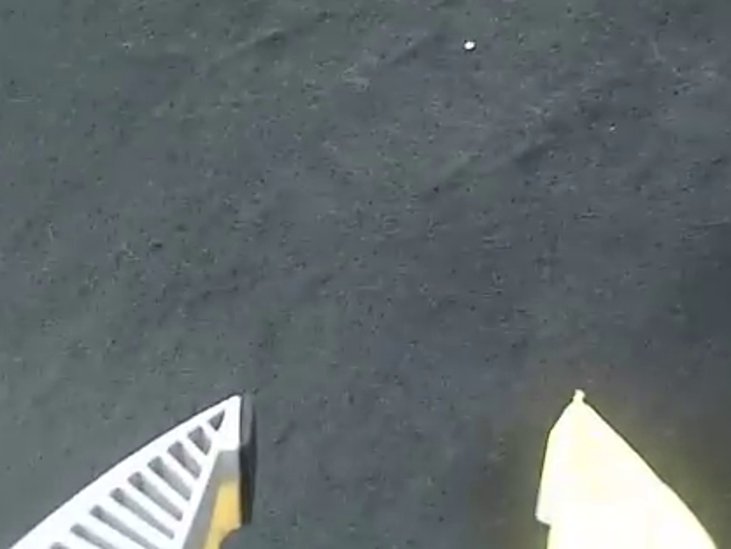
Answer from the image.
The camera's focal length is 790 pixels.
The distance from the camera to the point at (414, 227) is 19 cm.
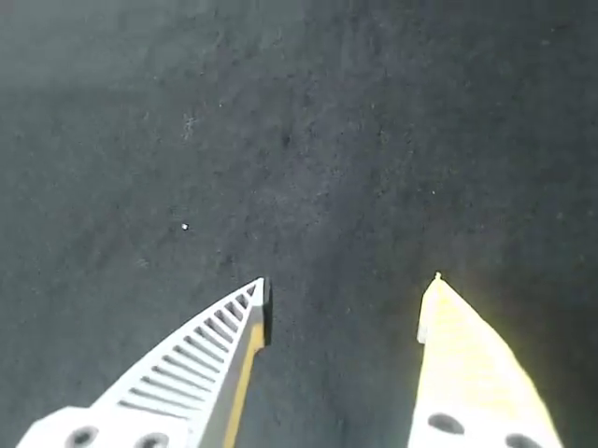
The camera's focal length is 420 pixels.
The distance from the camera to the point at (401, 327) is 17 cm.
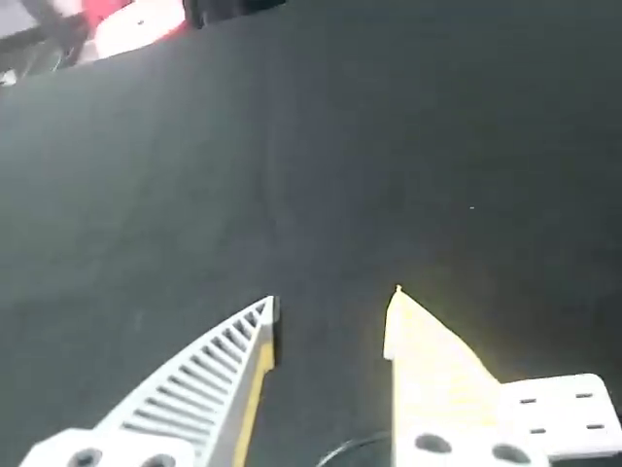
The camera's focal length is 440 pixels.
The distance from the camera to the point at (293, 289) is 28 cm.
